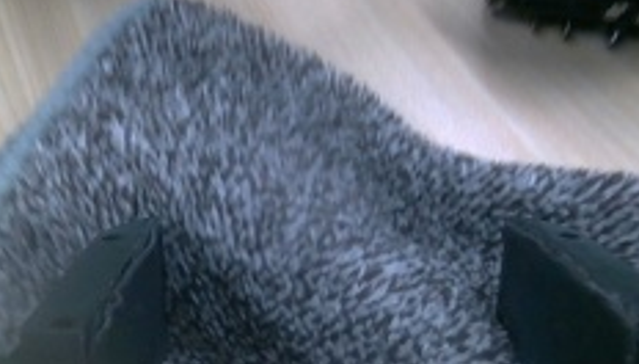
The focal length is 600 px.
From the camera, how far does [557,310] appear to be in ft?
0.27

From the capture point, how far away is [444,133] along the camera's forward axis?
0.502 ft

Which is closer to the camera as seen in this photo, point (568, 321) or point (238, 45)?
point (568, 321)

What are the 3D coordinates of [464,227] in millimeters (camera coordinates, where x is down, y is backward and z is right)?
(8, -105, 25)

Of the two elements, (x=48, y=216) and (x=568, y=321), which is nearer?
(x=568, y=321)

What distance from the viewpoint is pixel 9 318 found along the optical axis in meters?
0.10

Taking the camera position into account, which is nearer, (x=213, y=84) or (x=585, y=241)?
(x=585, y=241)

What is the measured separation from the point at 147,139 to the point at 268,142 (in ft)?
0.08

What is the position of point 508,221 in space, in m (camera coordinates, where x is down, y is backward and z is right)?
(0.006, -0.097, 0.030)

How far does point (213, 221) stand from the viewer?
102mm

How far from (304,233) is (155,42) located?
6.7 centimetres

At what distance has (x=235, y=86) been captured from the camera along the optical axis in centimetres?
13.2

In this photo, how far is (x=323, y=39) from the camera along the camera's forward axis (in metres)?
0.17

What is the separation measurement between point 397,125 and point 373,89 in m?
0.04

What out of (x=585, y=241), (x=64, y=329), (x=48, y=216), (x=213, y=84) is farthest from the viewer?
(x=213, y=84)

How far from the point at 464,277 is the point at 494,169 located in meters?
0.02

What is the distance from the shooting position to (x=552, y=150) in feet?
0.49

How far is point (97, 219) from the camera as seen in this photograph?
0.11 meters

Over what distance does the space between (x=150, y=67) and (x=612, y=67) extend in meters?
0.12

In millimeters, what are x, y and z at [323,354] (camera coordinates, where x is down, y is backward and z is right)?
(26, -91, 1)

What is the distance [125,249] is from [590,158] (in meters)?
0.11

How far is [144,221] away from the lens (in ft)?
0.31

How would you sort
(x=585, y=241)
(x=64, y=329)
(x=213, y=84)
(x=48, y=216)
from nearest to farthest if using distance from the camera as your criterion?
(x=64, y=329), (x=585, y=241), (x=48, y=216), (x=213, y=84)
